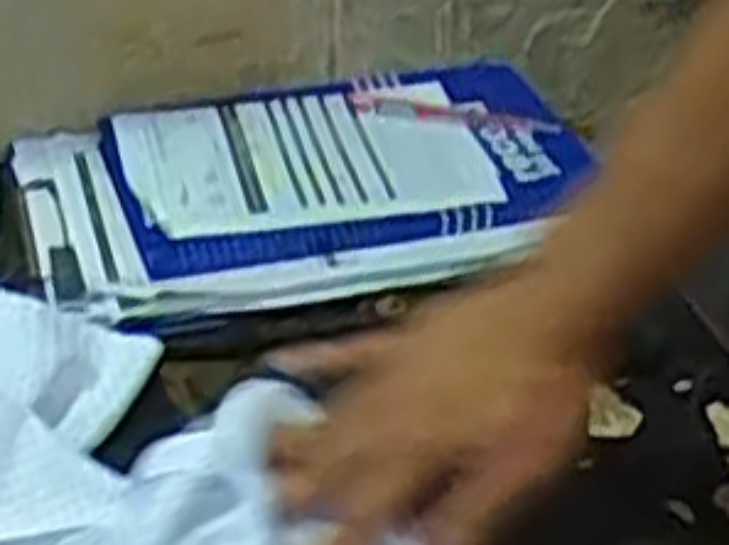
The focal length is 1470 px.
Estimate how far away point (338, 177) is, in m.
0.892
